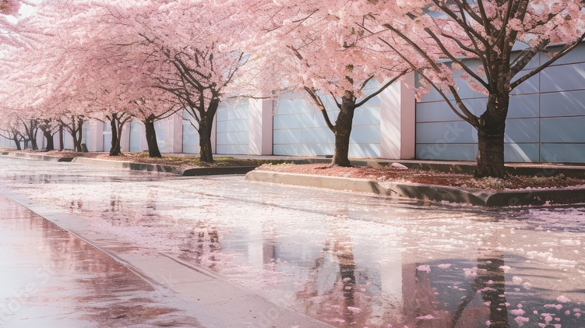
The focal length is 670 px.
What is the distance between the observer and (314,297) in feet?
18.6

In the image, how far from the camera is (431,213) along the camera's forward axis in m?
12.2

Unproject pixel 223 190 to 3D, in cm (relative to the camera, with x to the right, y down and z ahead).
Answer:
(-190, 73, 1847)

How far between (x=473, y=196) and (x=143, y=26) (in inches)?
655

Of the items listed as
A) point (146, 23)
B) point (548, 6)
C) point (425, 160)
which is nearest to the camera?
point (548, 6)

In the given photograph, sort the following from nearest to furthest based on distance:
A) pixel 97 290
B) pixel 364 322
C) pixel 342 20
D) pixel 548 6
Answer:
pixel 364 322 → pixel 97 290 → pixel 342 20 → pixel 548 6

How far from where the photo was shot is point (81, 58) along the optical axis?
2784 centimetres

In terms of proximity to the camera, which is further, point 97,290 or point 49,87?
point 49,87

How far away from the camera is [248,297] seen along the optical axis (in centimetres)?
565

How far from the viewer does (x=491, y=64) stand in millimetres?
14999

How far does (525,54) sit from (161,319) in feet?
43.6

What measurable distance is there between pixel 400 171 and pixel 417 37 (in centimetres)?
407

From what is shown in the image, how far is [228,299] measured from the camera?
557 centimetres

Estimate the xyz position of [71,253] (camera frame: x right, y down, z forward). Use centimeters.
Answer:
(-255, 103, 786)

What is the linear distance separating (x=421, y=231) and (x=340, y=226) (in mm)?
1363

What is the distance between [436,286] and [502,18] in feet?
35.7

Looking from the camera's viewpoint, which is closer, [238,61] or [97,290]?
[97,290]

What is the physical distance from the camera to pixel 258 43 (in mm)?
17921

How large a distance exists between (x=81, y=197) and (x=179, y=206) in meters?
3.39

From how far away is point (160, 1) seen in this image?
25.6m

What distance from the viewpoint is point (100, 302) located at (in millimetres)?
5425

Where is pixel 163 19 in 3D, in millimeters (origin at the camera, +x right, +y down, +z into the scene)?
(-4803, -5401, 25141)

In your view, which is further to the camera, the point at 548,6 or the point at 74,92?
the point at 74,92
